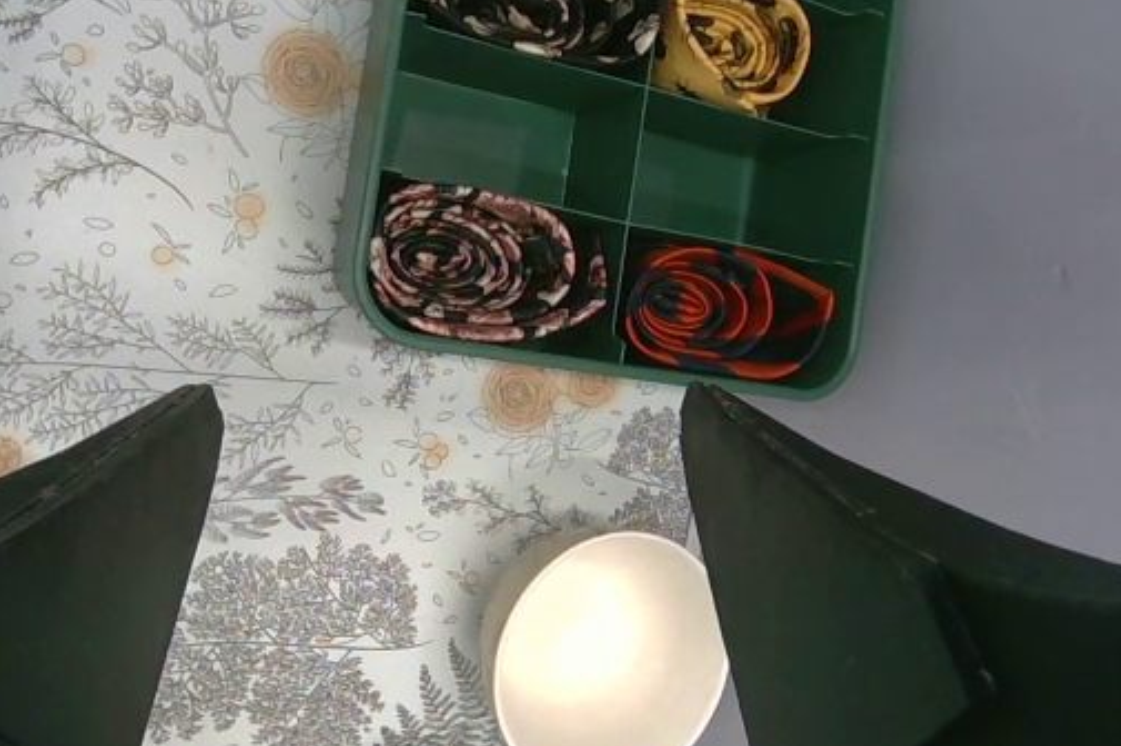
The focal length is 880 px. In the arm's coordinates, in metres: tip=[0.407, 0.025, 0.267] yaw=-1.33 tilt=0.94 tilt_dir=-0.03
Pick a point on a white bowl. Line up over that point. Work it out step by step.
White bowl: at (600, 636)
Going straight down, the gripper lands at: (261, 344)
Offset right in the image ≈ 0.167 m
Offset up in the image ≈ -0.149 m
Image right, in the arm's axes = (cos(yaw), sin(yaw)) = (cos(-1.33), sin(-1.33)) = (0.238, -0.971)
Image up, in the arm's axes = (-sin(yaw), cos(yaw)) = (0.971, 0.238)
Move = offset right × image right + offset up × image up = 0.167 × (0.238, -0.971) + (-0.149) × (0.971, 0.238) = (-0.105, -0.198) m
Goal = tip + move = (0.407, 0.025) + (-0.105, -0.198) = (0.302, -0.173) m
Distance to move = √((-0.105)² + (-0.198)²) = 0.224 m
Lined up to begin with (within 0.02 m)? 0.224 ≥ 0.02, so no
